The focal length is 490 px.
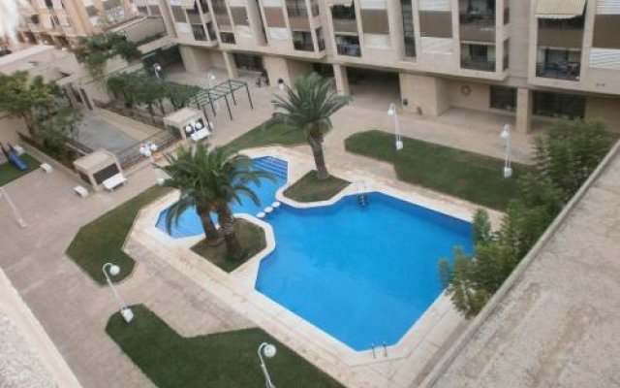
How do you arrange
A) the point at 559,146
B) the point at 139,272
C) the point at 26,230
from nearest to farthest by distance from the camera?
1. the point at 559,146
2. the point at 139,272
3. the point at 26,230

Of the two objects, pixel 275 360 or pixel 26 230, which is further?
pixel 26 230

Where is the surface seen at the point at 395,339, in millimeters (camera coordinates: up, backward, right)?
(-5045, -17047, 2967)

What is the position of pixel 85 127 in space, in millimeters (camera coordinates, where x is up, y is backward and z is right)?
(5089, -37781, -17198)

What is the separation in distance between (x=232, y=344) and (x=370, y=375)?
506 cm

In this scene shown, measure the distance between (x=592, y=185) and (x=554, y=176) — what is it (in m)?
2.10

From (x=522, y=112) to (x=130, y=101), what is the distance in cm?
2819

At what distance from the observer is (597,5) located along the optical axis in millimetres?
20203

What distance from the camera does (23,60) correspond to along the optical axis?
127 feet

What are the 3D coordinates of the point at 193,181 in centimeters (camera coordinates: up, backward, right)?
(49, -1984, -470)

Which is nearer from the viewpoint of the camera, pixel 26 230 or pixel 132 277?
pixel 132 277

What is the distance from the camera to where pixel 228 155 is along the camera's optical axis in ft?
68.4

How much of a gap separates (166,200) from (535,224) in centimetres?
1977

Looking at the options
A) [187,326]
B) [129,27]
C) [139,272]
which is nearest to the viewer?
[187,326]

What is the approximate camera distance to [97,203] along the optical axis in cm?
2817

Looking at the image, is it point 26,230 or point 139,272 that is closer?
point 139,272

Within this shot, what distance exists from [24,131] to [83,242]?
18.1 m

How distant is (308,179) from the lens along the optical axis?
26.3 m

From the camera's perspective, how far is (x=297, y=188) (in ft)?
84.8

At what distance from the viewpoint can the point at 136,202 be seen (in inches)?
1081

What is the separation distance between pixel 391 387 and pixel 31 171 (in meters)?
29.6

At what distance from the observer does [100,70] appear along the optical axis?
132 feet

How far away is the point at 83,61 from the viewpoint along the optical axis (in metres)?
39.8
